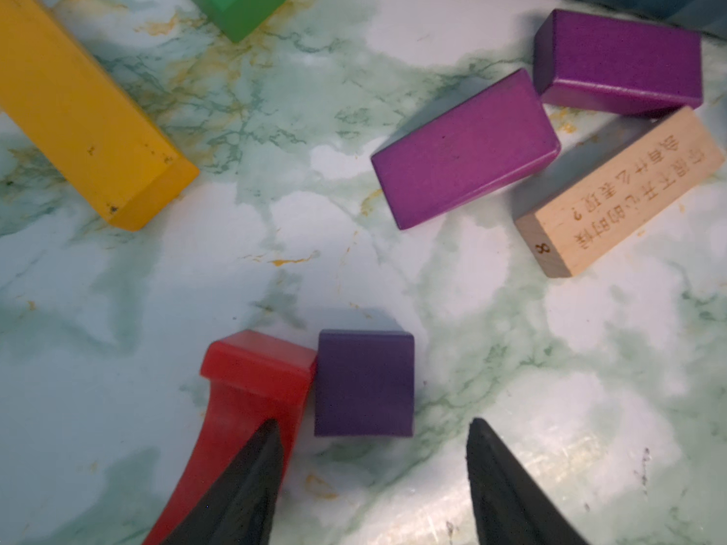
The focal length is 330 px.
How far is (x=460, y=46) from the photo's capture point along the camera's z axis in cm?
12.7

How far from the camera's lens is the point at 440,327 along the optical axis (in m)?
0.121

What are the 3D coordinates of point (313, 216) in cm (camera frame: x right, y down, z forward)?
(-1.8, -2.0, 12.0)

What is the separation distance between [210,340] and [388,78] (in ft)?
0.370

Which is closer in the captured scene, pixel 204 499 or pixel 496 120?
pixel 204 499

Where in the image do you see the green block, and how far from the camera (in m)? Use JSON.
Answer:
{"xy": [233, 1], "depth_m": 0.107}

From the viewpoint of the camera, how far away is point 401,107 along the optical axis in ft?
0.408

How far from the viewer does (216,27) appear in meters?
0.121

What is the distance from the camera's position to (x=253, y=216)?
0.119m

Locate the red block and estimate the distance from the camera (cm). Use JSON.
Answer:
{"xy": [254, 377], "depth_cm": 8.7}

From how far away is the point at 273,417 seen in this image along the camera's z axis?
0.317ft

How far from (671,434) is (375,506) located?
0.370 ft

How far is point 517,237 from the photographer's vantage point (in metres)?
0.125

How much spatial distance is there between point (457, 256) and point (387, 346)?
1.71 inches

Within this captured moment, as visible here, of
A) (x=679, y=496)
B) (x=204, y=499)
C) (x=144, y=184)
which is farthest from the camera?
(x=679, y=496)

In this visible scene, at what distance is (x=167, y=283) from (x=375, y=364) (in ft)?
0.251

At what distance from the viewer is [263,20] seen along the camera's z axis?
0.121 meters

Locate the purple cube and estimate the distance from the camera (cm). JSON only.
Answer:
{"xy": [362, 384], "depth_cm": 10.3}

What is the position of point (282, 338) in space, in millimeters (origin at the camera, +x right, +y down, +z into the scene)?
(-28, 21, 117)

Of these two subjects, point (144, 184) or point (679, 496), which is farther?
point (679, 496)

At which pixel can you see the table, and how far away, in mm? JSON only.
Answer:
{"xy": [37, 382], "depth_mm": 111}
